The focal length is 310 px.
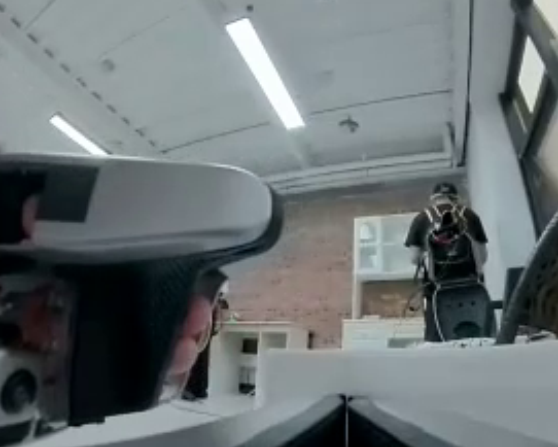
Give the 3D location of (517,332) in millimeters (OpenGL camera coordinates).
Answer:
(236, -109, -240)

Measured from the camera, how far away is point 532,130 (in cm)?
157.2

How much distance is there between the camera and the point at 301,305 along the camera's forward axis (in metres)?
3.37

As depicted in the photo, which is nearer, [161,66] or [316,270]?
[161,66]

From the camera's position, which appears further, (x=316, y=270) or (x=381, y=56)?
(x=316, y=270)

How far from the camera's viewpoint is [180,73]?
2.97m

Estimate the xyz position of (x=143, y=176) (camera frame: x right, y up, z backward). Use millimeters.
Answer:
(-38, 13, -87)

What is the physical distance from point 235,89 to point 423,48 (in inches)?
70.95

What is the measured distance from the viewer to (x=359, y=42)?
2356 millimetres

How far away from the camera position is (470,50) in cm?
195.9

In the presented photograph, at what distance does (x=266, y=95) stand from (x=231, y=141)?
122.2 centimetres

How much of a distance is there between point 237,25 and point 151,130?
215.3 cm

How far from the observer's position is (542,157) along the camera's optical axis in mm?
1662

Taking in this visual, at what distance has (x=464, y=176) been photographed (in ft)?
10.12

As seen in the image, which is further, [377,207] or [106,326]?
[377,207]

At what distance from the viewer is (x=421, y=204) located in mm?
3170

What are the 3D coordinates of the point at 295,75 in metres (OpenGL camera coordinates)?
(0.112, 1.372, -2.788)

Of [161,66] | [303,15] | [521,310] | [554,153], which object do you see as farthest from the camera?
[161,66]

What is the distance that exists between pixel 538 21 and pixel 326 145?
8.288 feet

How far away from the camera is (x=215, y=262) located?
0.10 m

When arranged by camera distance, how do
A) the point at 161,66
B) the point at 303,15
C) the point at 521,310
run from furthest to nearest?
1. the point at 161,66
2. the point at 303,15
3. the point at 521,310

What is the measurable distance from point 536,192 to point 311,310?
8.003ft

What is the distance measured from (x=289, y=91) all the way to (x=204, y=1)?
0.97 meters
